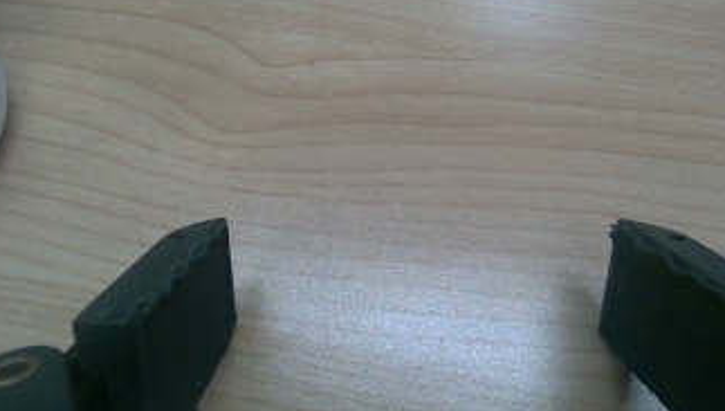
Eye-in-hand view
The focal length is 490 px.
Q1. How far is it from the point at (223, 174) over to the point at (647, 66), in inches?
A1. Approx. 4.8 in.

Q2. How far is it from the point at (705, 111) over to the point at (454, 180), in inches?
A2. Approx. 2.9 in.

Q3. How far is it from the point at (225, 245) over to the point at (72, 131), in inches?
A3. Approx. 2.9 in.

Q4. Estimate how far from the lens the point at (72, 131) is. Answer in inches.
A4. Approx. 5.1 in.

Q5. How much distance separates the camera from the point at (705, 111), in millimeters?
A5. Approx. 129 mm.

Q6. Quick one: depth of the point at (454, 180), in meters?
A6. Approx. 0.120 m.

